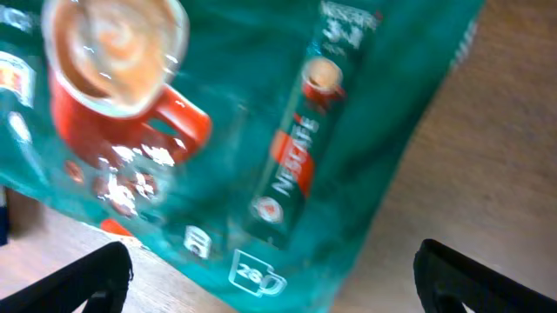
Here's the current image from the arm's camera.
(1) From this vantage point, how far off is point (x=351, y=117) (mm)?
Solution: 76
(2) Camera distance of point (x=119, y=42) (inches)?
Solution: 3.7
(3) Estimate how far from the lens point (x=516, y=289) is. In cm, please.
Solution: 6.7
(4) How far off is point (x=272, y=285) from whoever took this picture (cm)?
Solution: 9.5
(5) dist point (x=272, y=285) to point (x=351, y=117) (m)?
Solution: 0.061
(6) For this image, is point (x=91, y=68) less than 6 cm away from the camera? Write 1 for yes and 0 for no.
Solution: 0
